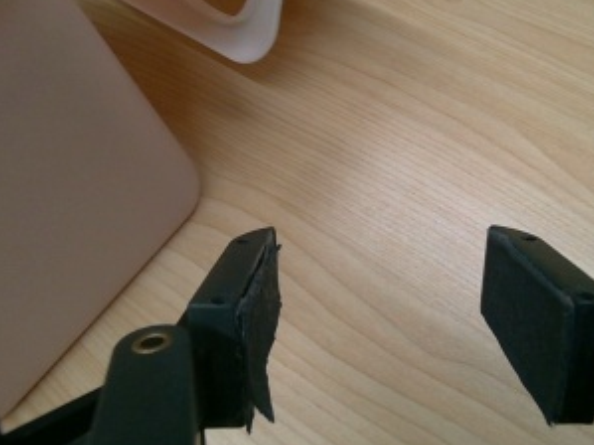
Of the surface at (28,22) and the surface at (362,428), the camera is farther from the surface at (362,428).
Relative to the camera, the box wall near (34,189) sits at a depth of 144 millimeters.
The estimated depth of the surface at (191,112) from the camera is 244 millimeters.
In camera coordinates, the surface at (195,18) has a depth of 215 millimeters.
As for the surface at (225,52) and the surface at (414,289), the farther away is the surface at (225,52).
